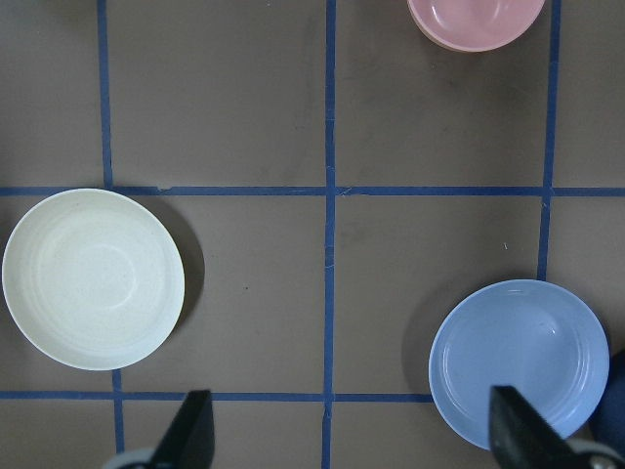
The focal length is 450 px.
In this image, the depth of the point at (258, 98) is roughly 19.4 inches.
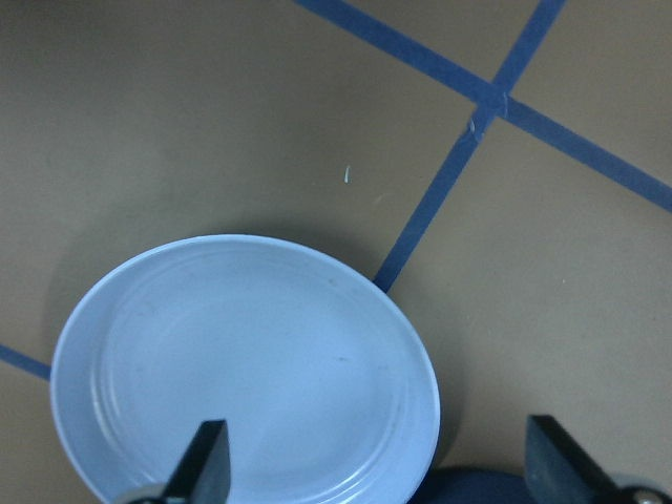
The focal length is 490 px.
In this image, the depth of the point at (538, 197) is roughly 9.1 inches.
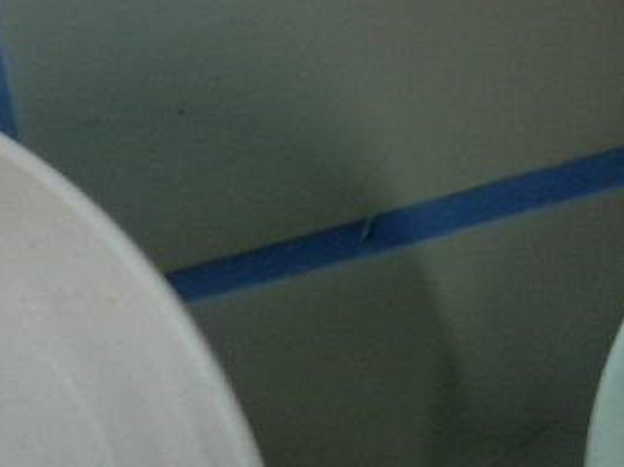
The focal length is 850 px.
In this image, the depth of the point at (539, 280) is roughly 8.8 inches.
